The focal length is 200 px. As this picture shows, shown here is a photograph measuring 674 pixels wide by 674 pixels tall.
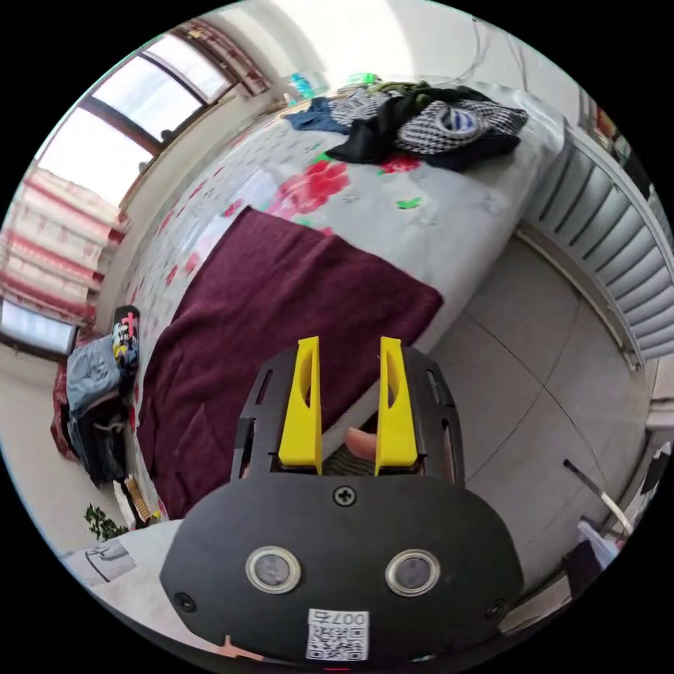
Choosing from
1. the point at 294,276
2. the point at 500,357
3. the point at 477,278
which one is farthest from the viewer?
the point at 500,357

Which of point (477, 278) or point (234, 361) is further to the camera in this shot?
point (234, 361)

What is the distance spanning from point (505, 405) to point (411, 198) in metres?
1.108

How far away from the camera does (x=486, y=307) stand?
38.28 inches

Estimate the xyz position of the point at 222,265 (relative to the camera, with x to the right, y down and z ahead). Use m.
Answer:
(-0.312, -0.211, 0.453)

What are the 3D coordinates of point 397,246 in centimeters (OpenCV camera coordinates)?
(9.4, -15.6, 28.4)

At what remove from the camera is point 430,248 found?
263 millimetres

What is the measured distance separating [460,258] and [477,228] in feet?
0.240

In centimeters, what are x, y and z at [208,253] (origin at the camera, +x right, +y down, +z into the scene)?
(-41.6, -29.3, 51.5)

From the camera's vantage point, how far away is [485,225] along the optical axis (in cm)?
23.9

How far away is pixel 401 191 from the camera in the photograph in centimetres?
30.2

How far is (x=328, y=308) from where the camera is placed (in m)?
0.307

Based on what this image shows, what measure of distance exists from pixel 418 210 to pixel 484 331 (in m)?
0.988

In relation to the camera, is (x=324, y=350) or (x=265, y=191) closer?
(x=324, y=350)

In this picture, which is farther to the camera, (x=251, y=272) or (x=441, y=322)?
(x=251, y=272)

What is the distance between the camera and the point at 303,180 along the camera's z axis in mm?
420

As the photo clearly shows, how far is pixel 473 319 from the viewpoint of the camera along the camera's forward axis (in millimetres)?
998

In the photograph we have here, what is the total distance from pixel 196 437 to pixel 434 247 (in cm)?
58.3

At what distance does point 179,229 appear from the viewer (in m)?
0.766

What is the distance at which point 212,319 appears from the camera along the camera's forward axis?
1.355ft

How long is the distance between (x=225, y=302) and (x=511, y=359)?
1326mm

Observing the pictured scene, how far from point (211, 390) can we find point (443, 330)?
0.439 m

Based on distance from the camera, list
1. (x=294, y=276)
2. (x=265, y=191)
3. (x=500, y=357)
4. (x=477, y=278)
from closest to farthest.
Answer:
(x=477, y=278) → (x=294, y=276) → (x=265, y=191) → (x=500, y=357)
